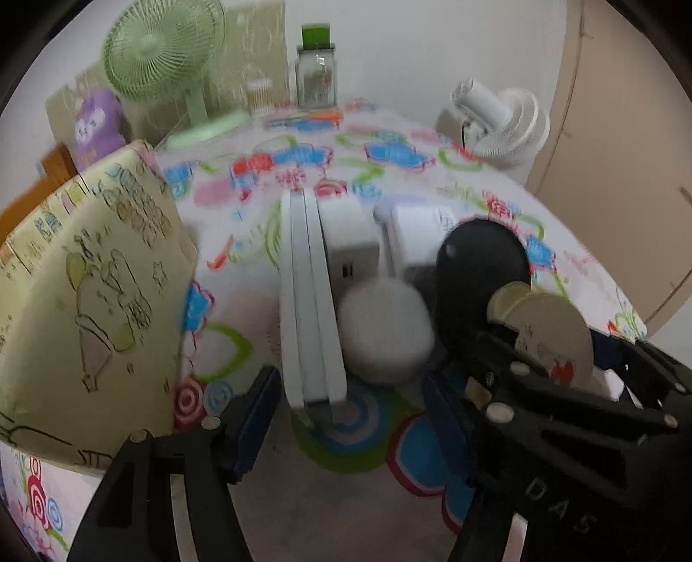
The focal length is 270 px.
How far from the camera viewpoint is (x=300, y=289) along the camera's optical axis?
102 mm

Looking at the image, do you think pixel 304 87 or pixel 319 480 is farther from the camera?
pixel 304 87

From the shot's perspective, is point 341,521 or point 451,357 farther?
point 451,357

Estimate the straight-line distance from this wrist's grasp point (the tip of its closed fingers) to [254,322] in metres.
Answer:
0.058

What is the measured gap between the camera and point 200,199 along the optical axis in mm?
220

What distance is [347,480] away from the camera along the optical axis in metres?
0.095

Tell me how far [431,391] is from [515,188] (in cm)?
27.8

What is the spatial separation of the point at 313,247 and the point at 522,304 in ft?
0.328

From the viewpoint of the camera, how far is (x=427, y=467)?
97 millimetres

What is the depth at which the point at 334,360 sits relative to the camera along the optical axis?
85 mm

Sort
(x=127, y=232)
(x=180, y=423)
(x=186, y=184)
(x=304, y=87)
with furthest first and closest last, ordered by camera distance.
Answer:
(x=304, y=87) > (x=186, y=184) > (x=180, y=423) > (x=127, y=232)

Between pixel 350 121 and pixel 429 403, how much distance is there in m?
0.422

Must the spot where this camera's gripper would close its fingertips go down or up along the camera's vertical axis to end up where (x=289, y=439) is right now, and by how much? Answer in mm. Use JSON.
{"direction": "down", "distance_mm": 26}

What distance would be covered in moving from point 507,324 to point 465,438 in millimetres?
62

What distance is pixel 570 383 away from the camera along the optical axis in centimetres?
9.6

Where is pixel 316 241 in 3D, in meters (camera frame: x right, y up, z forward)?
(-0.015, 0.028, 0.119)

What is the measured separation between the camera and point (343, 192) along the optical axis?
216 millimetres

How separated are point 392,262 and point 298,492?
0.140m

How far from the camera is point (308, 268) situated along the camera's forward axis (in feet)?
0.358

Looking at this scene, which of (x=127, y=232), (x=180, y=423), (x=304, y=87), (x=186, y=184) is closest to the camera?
(x=127, y=232)

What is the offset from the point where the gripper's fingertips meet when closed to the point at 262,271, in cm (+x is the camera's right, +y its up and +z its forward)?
(-5.4, 5.5, 3.2)

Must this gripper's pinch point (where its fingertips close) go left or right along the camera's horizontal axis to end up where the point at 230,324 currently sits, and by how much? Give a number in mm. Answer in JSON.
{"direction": "left", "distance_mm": 66}

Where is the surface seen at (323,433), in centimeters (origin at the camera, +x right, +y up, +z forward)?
(-1.1, -5.8, 10.7)

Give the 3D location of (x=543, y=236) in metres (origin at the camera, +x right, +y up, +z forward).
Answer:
(0.182, 0.061, 0.194)

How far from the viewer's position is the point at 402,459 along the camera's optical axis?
0.100 metres

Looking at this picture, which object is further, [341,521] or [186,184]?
[186,184]

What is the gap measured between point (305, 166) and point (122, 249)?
8.39 inches
